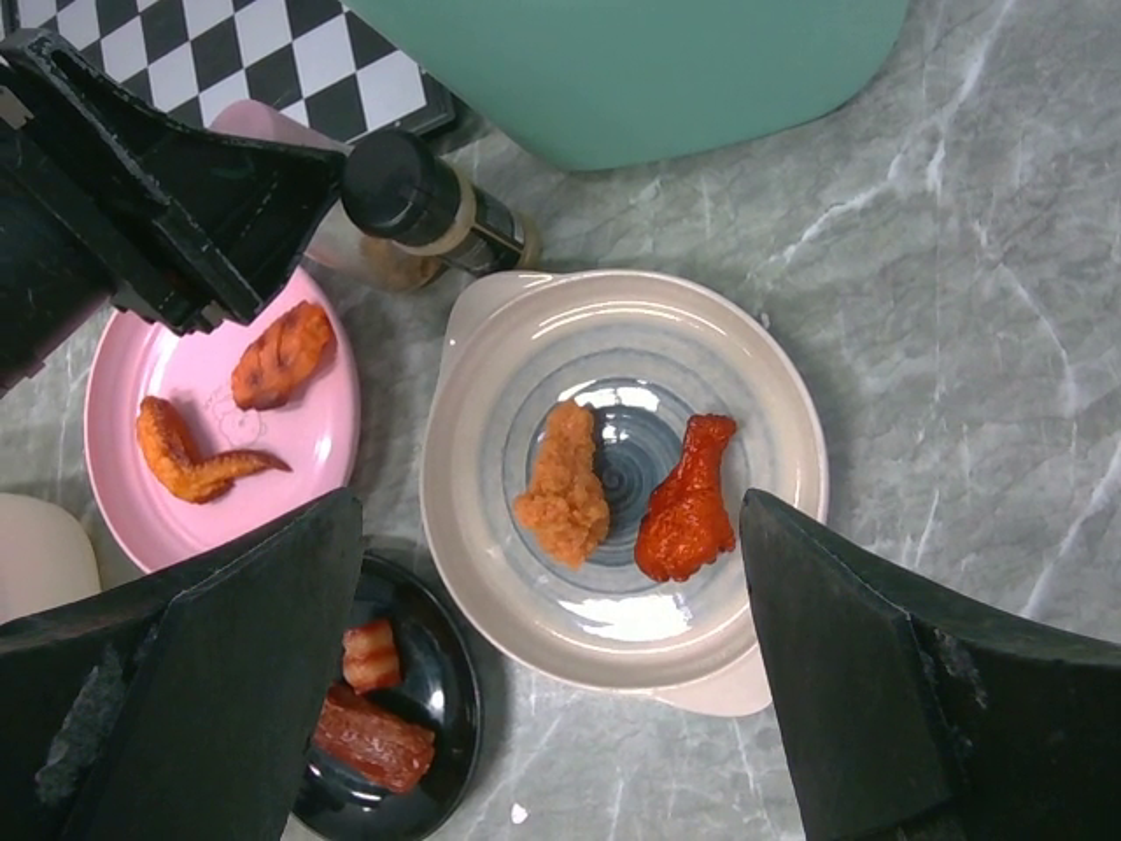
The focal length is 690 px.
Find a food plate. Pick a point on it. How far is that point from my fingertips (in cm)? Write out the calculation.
Where the fingertips would meet: pixel (549, 502), depth ≈ 14.9 cm
Food plate: pixel (648, 349), depth ≈ 31.3 cm
Forward = object depth - fingertip depth = 31.3 - 14.9 = 16.4 cm
Right of the fingertips ≈ 3.9 cm
Down from the fingertips ≈ -4.9 cm
Straight-line distance = √(forward² + right² + down²) = √(16.4² + 3.9² + (-4.9)²) = 17.6 cm
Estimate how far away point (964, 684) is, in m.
0.062
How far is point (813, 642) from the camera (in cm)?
10.2
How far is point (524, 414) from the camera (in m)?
0.333
